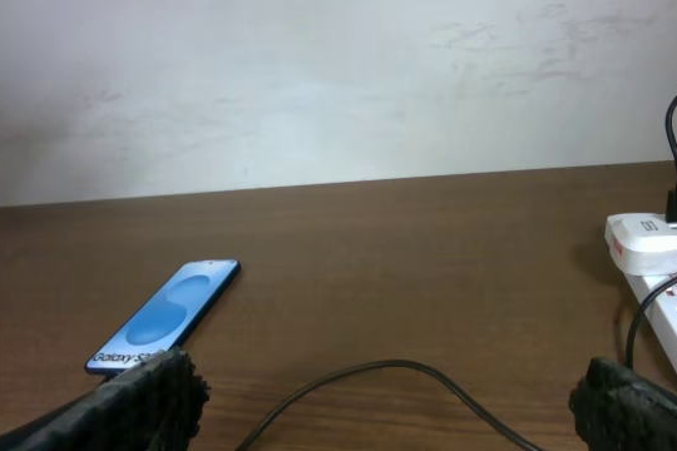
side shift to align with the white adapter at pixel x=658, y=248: 205 mm to the right
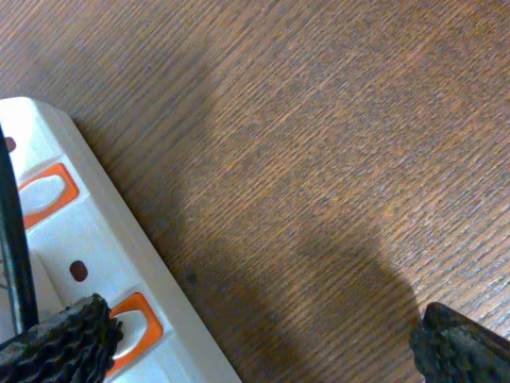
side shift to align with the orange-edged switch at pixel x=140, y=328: 37 mm to the left
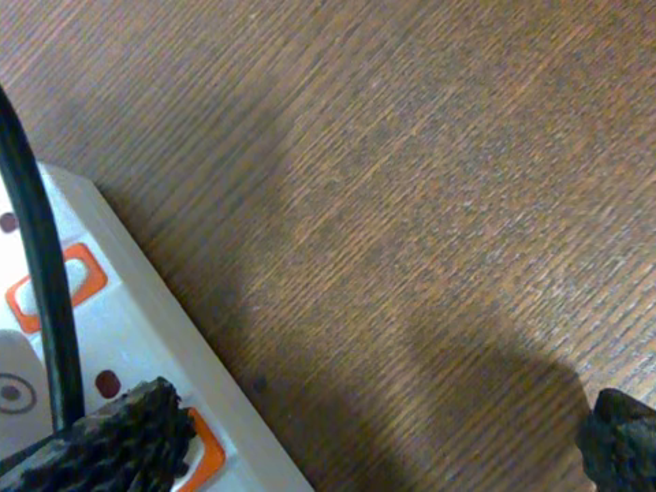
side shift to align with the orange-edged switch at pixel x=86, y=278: 78 mm to the left
